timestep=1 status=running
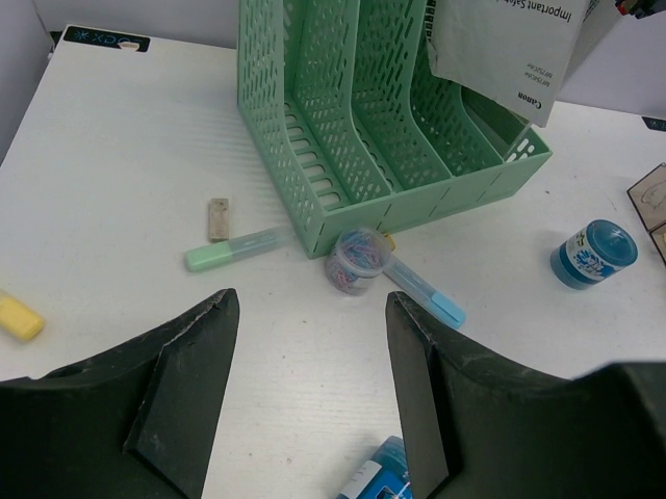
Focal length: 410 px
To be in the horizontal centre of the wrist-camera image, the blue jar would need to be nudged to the left.
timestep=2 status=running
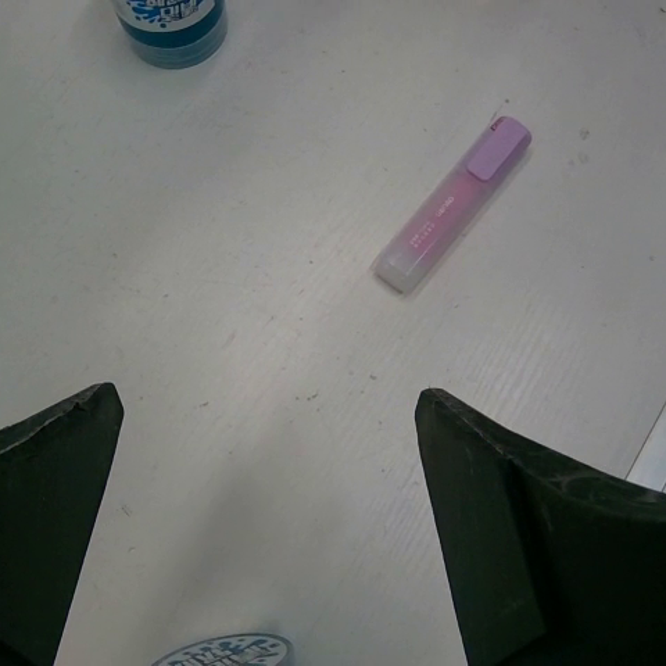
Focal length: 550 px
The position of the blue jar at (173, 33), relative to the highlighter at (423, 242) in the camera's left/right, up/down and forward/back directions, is 5.4 inches to the left, 4.7 inches up and 0.4 inches forward.
